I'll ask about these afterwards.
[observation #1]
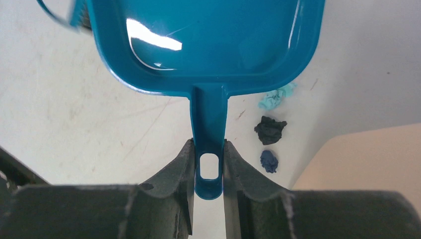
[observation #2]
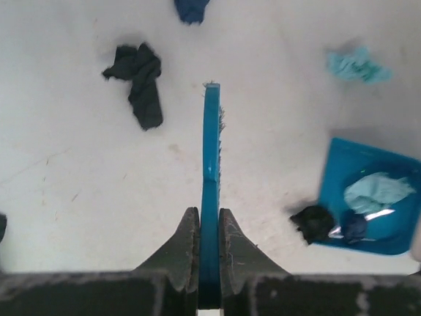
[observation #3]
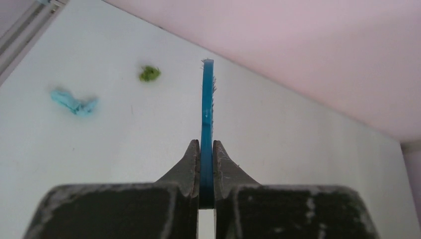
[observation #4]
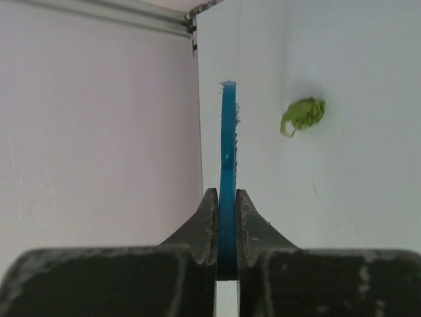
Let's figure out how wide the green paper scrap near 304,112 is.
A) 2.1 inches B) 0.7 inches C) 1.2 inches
C
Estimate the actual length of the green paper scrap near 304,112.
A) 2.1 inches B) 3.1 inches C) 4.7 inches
A
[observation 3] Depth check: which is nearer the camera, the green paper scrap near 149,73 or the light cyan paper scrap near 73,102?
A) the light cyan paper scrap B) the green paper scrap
A
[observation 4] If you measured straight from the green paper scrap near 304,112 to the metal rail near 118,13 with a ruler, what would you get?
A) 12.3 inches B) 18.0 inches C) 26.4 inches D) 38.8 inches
A
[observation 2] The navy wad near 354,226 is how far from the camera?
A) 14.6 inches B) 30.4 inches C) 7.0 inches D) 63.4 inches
A
